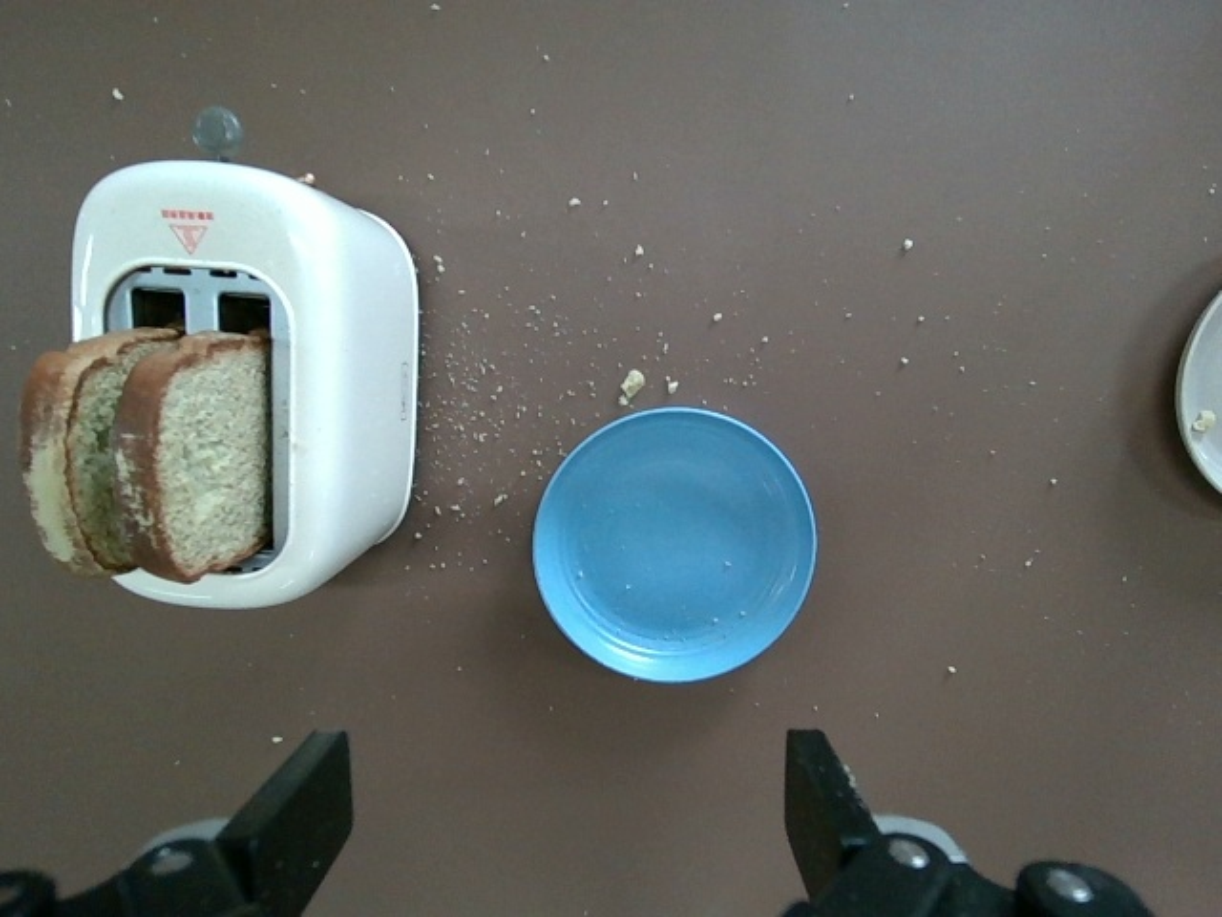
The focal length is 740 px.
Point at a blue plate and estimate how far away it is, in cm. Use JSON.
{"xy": [676, 539], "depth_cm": 53.2}
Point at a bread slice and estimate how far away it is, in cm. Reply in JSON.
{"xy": [193, 421], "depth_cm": 31.0}
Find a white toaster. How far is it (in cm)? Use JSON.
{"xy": [226, 247], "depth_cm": 34.4}
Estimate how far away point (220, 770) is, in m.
0.559
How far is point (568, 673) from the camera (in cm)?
55.2
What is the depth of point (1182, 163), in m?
0.500
